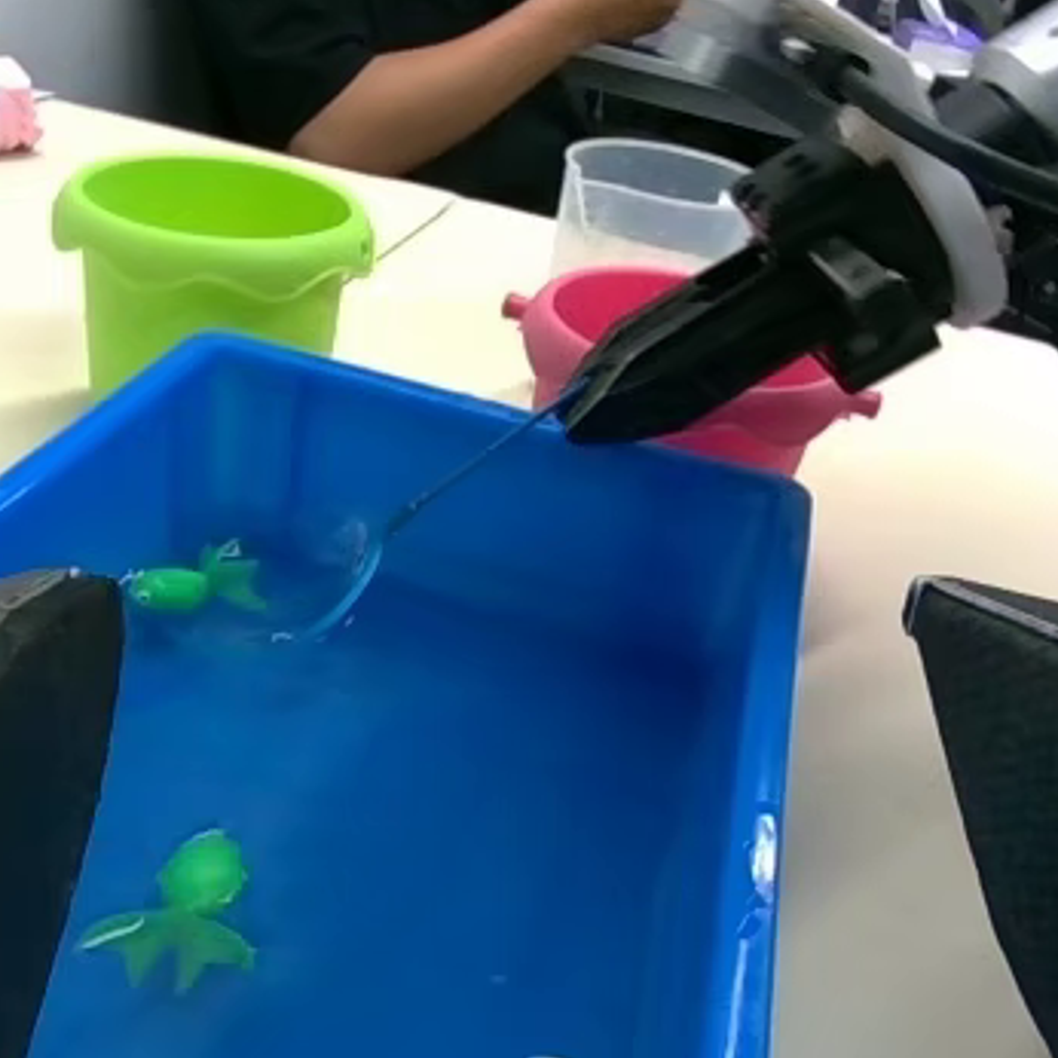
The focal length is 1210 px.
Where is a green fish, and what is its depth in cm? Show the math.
Pixel: (203, 876)
Edges: (133, 980), (247, 878)
Size in the image = √((247 - 133)² + (980 - 878)²) = 153 px
True size ≈ 3.3 cm
Depth = focal length · true size / size in the image = 1210 · 3.3 / 153 = 26.1 cm
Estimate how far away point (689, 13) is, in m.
0.285
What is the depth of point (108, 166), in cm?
49.2
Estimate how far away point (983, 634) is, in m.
0.090
